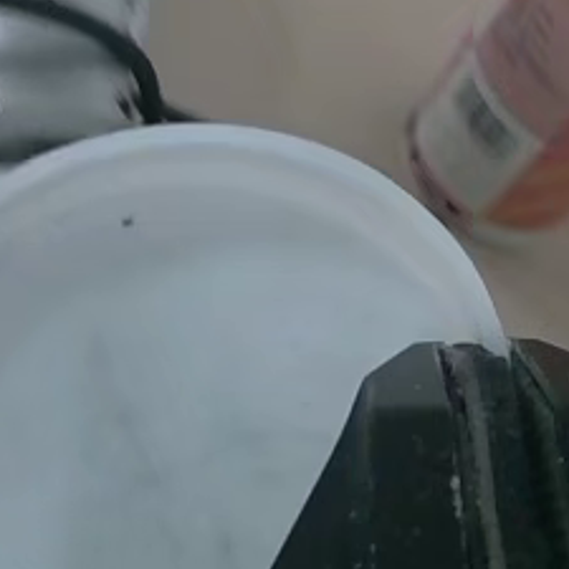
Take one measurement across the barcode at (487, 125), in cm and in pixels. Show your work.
Actual size: about 2.6 cm
Endpoints: (461, 87), (507, 154)
Size in pixels = sqrt((507 - 461)^2 + (154 - 87)^2) = 81 px
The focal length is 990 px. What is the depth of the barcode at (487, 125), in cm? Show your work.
Depth = focal length * actual size / size in pixels = 990 * 2.6 / 81 = 31.8 cm
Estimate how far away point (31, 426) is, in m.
0.11
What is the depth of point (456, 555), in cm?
6.2
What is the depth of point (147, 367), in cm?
11.4
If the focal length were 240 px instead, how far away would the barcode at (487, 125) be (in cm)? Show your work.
Depth = focal length * actual size / size in pixels = 240 * 2.6 / 81 = 7.7 cm
